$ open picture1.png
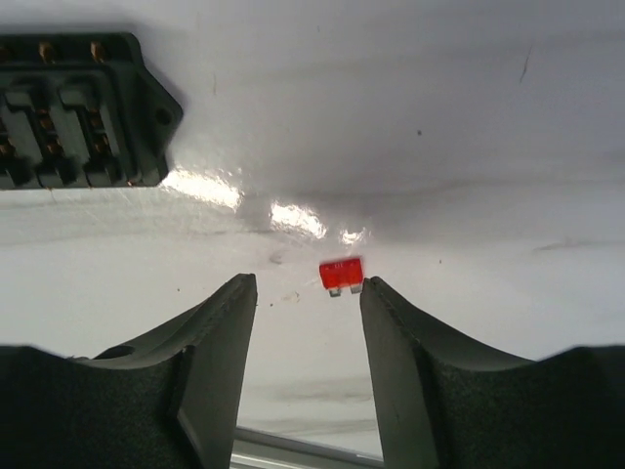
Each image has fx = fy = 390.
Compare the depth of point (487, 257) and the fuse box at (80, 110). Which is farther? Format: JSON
{"estimate": "point (487, 257)"}
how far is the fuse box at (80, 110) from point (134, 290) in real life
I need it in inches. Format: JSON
{"estimate_in": 3.8}
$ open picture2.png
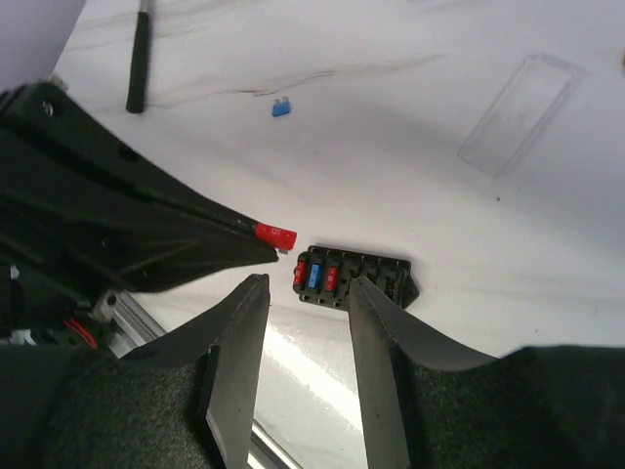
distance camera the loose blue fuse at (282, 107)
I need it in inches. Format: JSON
{"estimate_in": 15.6}
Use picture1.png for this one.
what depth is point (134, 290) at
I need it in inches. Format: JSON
{"estimate_in": 7.3}
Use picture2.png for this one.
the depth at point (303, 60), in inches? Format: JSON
{"estimate_in": 15.5}
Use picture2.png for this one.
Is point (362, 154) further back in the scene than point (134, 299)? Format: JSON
{"estimate": false}
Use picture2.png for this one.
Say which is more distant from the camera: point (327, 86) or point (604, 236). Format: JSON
{"estimate": "point (327, 86)"}
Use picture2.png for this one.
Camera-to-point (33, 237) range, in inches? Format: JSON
{"estimate_in": 6.2}
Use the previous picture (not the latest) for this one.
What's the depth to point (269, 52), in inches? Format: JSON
{"estimate_in": 5.1}
